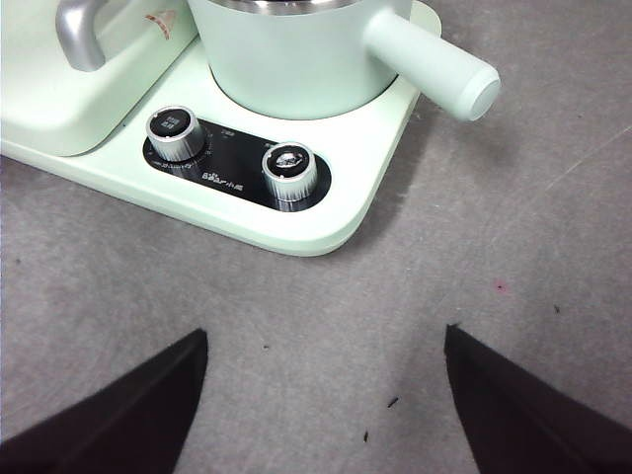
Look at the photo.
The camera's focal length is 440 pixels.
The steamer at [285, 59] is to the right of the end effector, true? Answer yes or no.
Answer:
no
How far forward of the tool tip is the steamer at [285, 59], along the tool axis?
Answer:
0.192 m forward.
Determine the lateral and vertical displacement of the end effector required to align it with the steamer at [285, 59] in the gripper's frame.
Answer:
0.024 m left, 0.074 m up.
